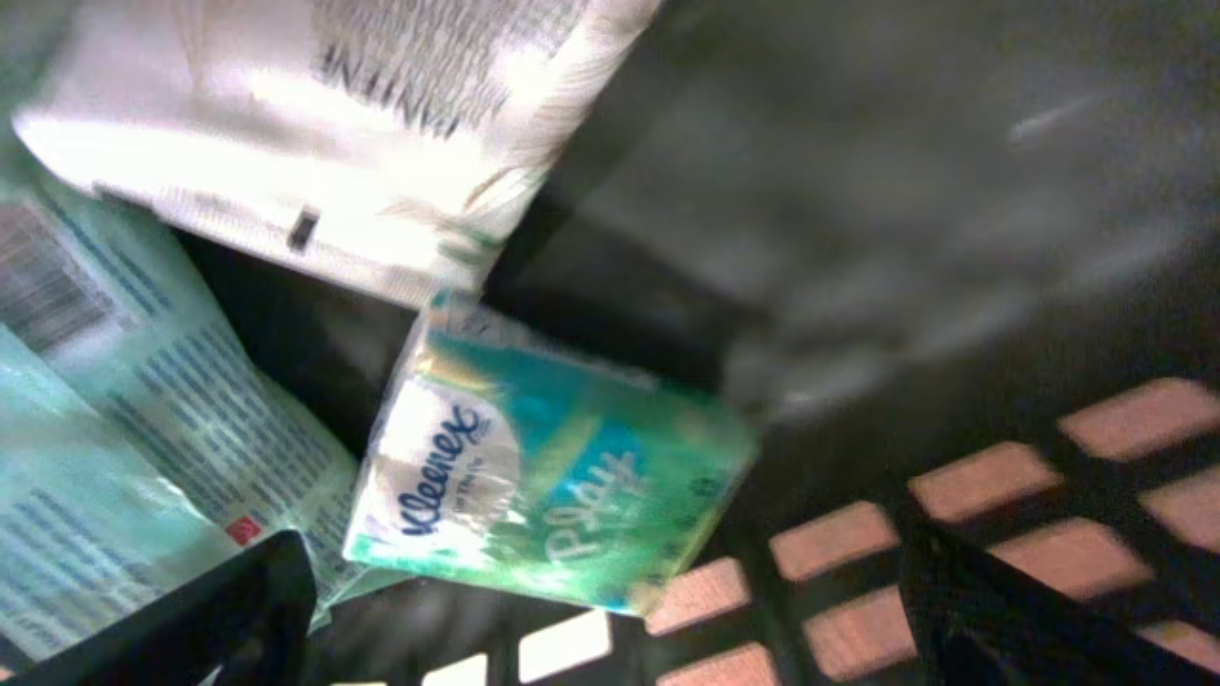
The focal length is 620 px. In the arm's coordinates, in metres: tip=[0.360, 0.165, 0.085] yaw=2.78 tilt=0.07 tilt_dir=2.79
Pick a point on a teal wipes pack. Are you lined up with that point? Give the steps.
Teal wipes pack: pixel (557, 467)
Where the gripper would land: (596, 445)
Error right in the picture: about -0.008 m
Error up in the picture: about -0.004 m
Picture right, in the arm's axes = (cos(yaw), sin(yaw)) = (cos(2.78), sin(2.78)) = (-0.935, 0.354)
Picture up, in the arm's axes = (-sin(yaw), cos(yaw)) = (-0.354, -0.935)
Move = error right * picture right + error up * picture up = -0.008 * (-0.935, 0.354) + (-0.004) * (-0.354, -0.935) = (0.009, 0.001) m
New position = tip + move = (0.360, 0.165) + (0.009, 0.001) = (0.369, 0.166) m
Length of the move = sqrt(0.009^2 + 0.001^2) = 0.009 m
Lined up (within 0.02 m)? 0.009 < 0.02, so yes
